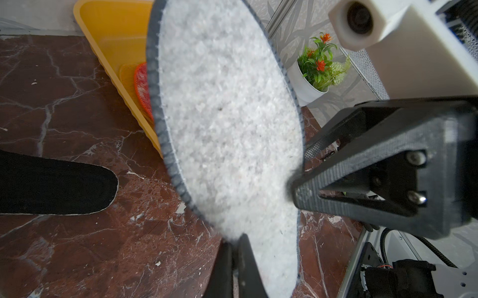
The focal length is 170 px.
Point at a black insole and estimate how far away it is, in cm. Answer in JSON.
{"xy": [43, 185], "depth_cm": 21.5}
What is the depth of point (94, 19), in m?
0.298
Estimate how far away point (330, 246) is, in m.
0.417
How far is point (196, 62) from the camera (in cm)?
7.3
